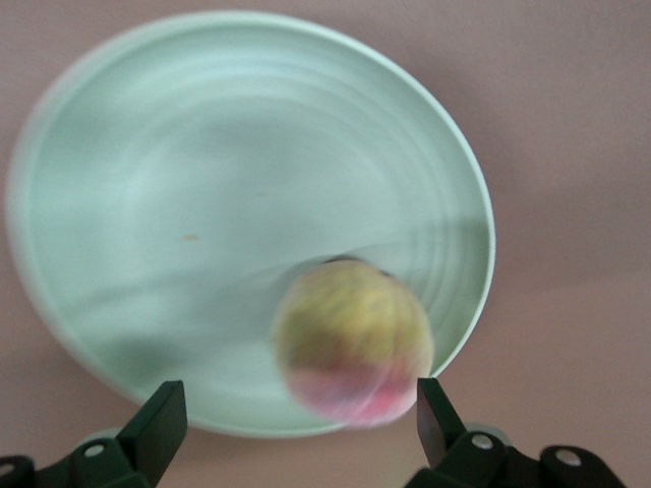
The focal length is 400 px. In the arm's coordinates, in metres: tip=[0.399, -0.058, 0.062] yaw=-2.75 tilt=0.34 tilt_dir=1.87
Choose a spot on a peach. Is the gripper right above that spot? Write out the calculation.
Peach: pixel (353, 341)
Going straight down, the gripper lands at: (303, 375)
Gap right in the picture ~ 0.022 m
Gap up in the picture ~ 0.016 m
Picture right, in the arm's axes = (cos(yaw), sin(yaw)) = (cos(-2.75), sin(-2.75)) = (-0.924, -0.382)
Picture up, in the arm's axes = (-sin(yaw), cos(yaw)) = (0.382, -0.924)
Move = gap right * picture right + gap up * picture up = 0.022 * (-0.924, -0.382) + 0.016 * (0.382, -0.924) = (-0.014, -0.023) m
Goal = tip + move = (0.399, -0.058) + (-0.014, -0.023) = (0.385, -0.081) m
Distance to move = sqrt((-0.014)**2 + (-0.023)**2) = 0.027 m
Lined up (within 0.02 m)? 0.027 >= 0.02, so no
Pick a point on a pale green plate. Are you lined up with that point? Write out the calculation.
Pale green plate: pixel (218, 153)
Going straight down, the gripper lands at: (303, 375)
Gap right in the picture ~ -0.042 m
Gap up in the picture ~ 0.083 m
Picture right, in the arm's axes = (cos(yaw), sin(yaw)) = (cos(-2.75), sin(-2.75)) = (-0.924, -0.382)
Picture up, in the arm's axes = (-sin(yaw), cos(yaw)) = (0.382, -0.924)
Move = gap right * picture right + gap up * picture up = -0.042 * (-0.924, -0.382) + 0.083 * (0.382, -0.924) = (0.071, -0.061) m
Goal = tip + move = (0.399, -0.058) + (0.071, -0.061) = (0.470, -0.119) m
Distance to move = sqrt(0.071**2 + (-0.061)**2) = 0.094 m
Lined up (within 0.02 m)? 0.094 >= 0.02, so no
